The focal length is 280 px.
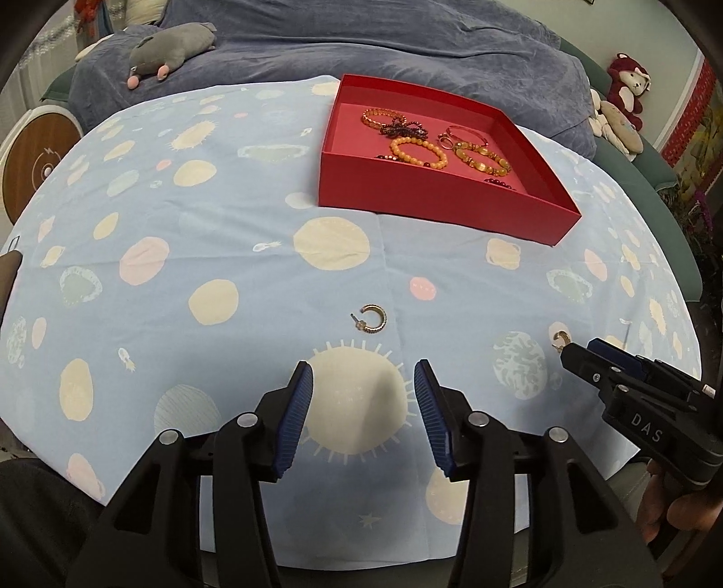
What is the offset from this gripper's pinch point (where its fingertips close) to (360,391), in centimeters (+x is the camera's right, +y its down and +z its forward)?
(-0.1, 1.9, 1.6)

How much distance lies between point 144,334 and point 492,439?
0.634 ft

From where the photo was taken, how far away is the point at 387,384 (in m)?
0.15

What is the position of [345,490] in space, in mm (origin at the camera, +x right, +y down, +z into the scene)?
(-8, 101, 117)

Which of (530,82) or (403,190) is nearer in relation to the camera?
(403,190)

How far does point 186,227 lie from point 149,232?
3.8cm

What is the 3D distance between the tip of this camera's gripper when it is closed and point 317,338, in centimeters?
3.9

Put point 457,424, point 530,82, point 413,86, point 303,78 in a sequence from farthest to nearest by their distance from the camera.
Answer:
point 530,82, point 303,78, point 413,86, point 457,424

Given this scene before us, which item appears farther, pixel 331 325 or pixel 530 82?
pixel 530 82

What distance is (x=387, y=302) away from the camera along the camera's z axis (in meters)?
0.18

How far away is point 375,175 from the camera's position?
184 mm

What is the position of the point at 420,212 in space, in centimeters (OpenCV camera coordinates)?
(4.7, -6.6, 21.4)

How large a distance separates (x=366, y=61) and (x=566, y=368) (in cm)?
95.6

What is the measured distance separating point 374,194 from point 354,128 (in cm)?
15.3

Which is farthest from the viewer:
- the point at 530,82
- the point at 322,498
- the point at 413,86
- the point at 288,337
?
the point at 530,82

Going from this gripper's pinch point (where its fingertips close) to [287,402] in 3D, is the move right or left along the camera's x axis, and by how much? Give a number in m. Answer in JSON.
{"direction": "left", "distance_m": 0.025}

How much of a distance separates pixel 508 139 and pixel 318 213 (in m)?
0.30

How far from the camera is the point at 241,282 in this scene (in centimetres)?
16.9

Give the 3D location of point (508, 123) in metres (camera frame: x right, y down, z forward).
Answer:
(0.209, -0.243, 0.302)

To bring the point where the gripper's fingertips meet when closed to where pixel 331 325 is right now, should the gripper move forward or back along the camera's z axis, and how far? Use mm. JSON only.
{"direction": "forward", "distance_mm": 33}

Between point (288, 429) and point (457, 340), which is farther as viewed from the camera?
point (457, 340)

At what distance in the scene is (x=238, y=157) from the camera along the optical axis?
0.24m

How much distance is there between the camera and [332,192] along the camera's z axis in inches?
7.80

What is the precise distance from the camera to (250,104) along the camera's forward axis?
310mm

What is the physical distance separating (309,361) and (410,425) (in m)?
0.07

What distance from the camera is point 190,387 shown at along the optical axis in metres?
0.13

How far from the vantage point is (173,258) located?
0.555ft
